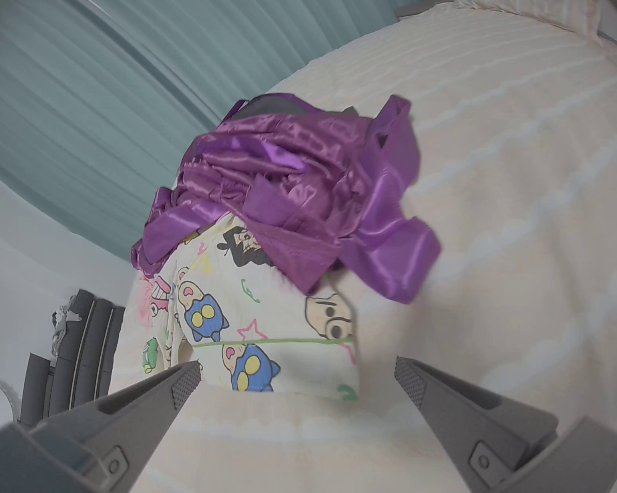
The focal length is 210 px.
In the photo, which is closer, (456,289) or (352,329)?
(456,289)

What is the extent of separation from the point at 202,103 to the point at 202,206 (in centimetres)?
122.2

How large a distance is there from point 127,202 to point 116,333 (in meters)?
1.076

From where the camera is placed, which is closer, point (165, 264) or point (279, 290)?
point (279, 290)

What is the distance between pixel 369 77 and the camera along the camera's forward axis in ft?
1.125

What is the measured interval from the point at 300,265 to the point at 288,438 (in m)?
0.120

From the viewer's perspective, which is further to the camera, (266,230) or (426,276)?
(266,230)

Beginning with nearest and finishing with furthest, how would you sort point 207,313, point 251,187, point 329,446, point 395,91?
point 329,446, point 207,313, point 251,187, point 395,91

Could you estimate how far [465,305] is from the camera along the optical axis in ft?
0.335

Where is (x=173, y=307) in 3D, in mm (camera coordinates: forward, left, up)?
(188, 145, -64)

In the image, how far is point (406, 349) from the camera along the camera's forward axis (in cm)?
10.7

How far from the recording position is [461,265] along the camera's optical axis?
0.114 m

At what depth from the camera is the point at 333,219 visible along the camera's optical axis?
151mm

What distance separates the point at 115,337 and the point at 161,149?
1500 mm

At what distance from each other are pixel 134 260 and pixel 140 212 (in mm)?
1548

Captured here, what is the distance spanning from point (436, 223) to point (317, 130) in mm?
149

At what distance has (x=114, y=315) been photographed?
49.15 inches

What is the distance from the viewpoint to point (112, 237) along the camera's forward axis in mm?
1384

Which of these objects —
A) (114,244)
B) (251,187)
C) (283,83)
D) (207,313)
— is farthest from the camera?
(114,244)

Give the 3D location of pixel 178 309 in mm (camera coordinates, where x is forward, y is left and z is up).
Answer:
(161, 118, -56)

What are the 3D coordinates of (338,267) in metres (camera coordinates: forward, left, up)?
(0.161, -0.024, -0.016)

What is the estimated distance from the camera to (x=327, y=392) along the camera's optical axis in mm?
113

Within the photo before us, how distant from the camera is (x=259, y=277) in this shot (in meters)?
0.149
